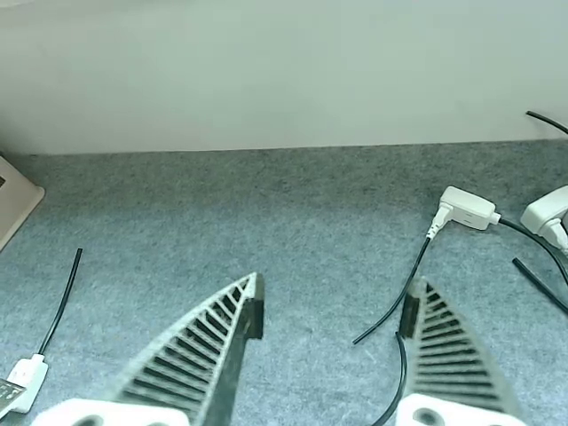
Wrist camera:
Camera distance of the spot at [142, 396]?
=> 8.5 cm
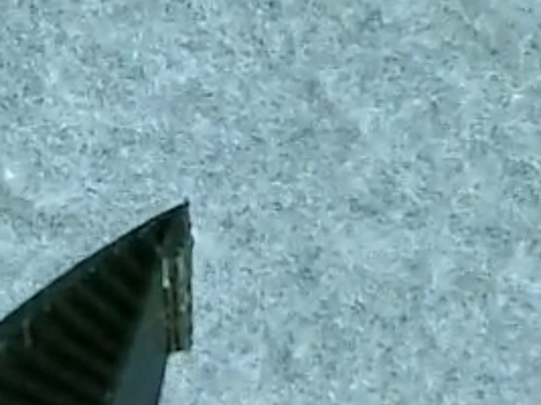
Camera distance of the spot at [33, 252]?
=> 20.6 cm
